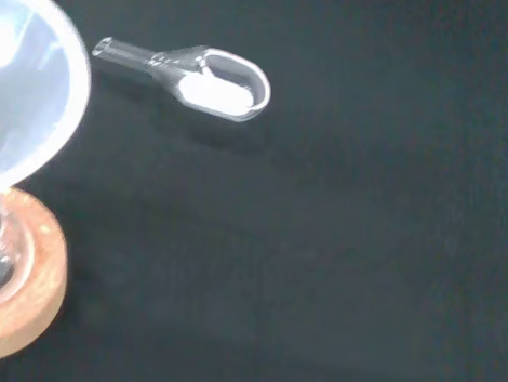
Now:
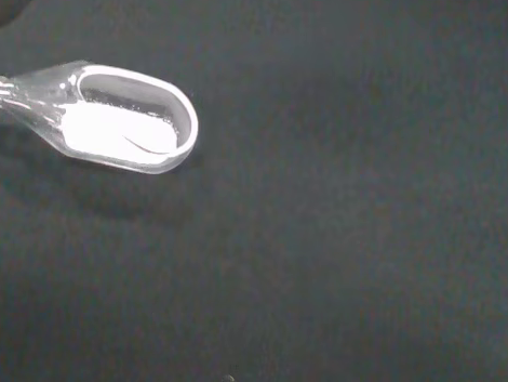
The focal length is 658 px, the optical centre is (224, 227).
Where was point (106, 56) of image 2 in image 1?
[204, 46]
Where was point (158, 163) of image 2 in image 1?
[242, 114]
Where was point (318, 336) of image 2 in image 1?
[336, 222]
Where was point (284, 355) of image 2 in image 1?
[317, 231]
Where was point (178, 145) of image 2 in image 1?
[255, 104]
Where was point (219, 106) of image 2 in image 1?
[276, 83]
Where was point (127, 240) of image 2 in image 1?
[222, 159]
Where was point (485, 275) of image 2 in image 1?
[436, 196]
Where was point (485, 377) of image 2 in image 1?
[433, 252]
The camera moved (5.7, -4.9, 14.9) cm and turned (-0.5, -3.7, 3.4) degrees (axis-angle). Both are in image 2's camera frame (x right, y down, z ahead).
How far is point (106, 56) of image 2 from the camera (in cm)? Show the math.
Same point in image 1: (204, 46)
Lens distortion: small
Corrected for the turn = (204, 46) rotated by (0.5, 3.7, -3.4) degrees = (236, 40)
Parallax in x = 236 - 106 = 130 px
Pixels from centre = 236 - 224 = 12 px
Depth = (focal length * move right - pixels from centre * move ahead) / parallax = (658 * 5.7 - 12 * 14.9) / 130 = (3750.6 - 178.8) / 130 = 3571.8 / 130 = 27.5 cm
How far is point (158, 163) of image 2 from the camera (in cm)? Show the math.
Same point in image 1: (242, 114)
Lens distortion: small
Corrected for the turn = (242, 114) rotated by (0.5, 3.7, -3.4) degrees = (278, 106)
Parallax in x = 278 - 158 = 120 px
Pixels from centre = 278 - 224 = 54 px
Depth = (focal length * move right - pixels from centre * move ahead) / parallax = (658 * 5.7 - 54 * 14.9) / 120 = (3750.6 - 804.6) / 120 = 2946 / 120 = 24.6 cm
